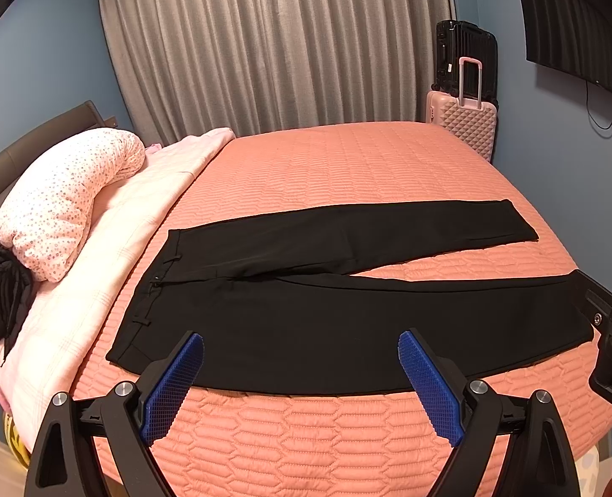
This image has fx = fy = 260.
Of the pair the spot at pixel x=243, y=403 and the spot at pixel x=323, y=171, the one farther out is the spot at pixel x=323, y=171.
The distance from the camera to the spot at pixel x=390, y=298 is 422 mm.
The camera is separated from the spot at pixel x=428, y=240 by 515 mm.
